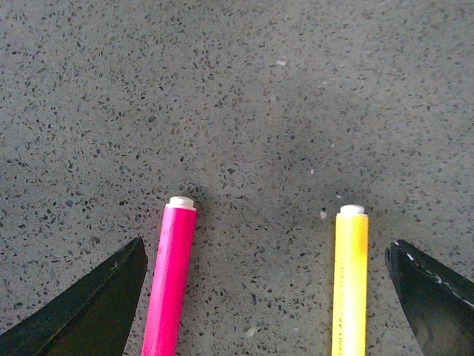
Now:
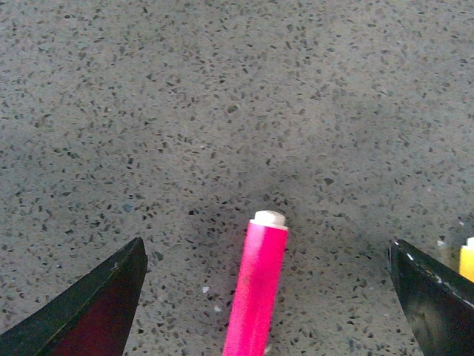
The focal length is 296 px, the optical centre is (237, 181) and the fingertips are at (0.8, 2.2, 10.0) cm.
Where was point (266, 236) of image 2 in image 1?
[177, 216]
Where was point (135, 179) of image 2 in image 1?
[75, 180]
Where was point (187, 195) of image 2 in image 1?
[118, 189]
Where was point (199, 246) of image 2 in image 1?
[128, 229]
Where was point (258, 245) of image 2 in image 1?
[171, 224]
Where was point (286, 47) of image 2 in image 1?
[193, 67]
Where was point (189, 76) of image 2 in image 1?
[117, 95]
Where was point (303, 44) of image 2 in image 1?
[207, 64]
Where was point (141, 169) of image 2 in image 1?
[80, 171]
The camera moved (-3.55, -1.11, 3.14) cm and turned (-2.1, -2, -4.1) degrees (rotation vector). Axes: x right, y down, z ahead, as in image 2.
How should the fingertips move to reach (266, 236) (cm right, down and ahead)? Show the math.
In image 1: (177, 216)
Lens distortion: small
Without the rotation = (177, 216) rotated by (2.1, 2, 4.1) degrees = (186, 201)
Parallax in x = 186 - 266 = -80 px
Pixels from centre = 186 - 237 = -51 px
Depth = (focal length * move right - pixels from centre * move ahead) / parallax = (296 * (-3.55) - (-51) * 3.14) / (-80) = (-1050.8 - (-160.14)) / (-80) = -890.66 / (-80) = 11.1 cm
Right of the camera = (x - centre x) * depth / focal length = (266 - 237) * 11.1 / 296 = 1.1 cm
Down from the camera = (y - centre y) * depth / focal length = (236 - 181) * 11.1 / 296 = 2.1 cm
Offset = (right, down, depth) - fingertips = (1.1, 2.1, 11.1) - (0.8, 2.2, 10.0) = (0.3, -0.1, 1.1) cm
Between the fingers? maybe
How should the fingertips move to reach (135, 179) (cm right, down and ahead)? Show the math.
In image 1: (75, 180)
Lens distortion: small
Without the rotation = (75, 180) rotated by (2.1, 2, 4.1) degrees = (89, 158)
Parallax in x = 89 - 135 = -46 px
Pixels from centre = 89 - 237 = -148 px
Depth = (focal length * move right - pixels from centre * move ahead) / parallax = (296 * (-3.55) - (-148) * 3.14) / (-46) = (-1050.8 - (-464.72)) / (-46) = -586.08 / (-46) = 12.7 cm
Right of the camera = (x - centre x) * depth / focal length = (135 - 237) * 12.7 / 296 = -4.4 cm
Down from the camera = (y - centre y) * depth / focal length = (179 - 181) * 12.7 / 296 = -0.1 cm
Offset = (right, down, depth) - fingertips = (-4.4, -0.1, 12.7) - (0.8, 2.2, 10.0) = (-5.2, -2.3, 2.7) cm
Between the fingers? no
